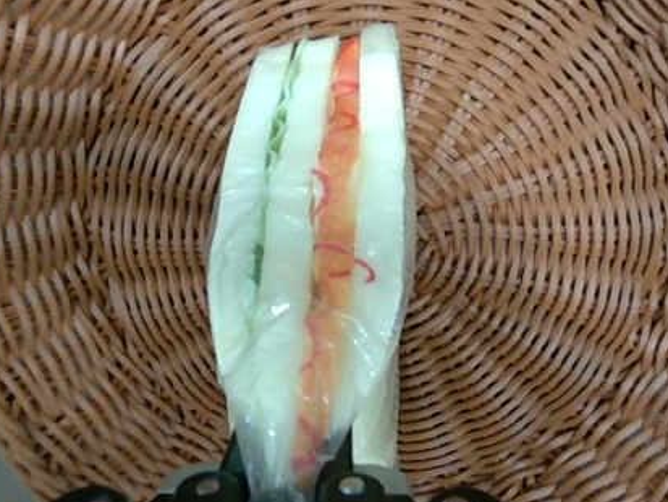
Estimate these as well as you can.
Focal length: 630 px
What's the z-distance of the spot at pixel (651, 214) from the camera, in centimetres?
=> 22.3 centimetres.
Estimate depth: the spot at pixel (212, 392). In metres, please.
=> I'd say 0.252 metres.
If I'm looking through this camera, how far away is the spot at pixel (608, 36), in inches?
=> Roughly 8.3 inches.
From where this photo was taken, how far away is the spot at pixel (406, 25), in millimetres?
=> Estimated at 214 millimetres.
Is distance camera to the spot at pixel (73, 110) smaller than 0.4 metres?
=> yes
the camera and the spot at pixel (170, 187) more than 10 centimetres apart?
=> yes
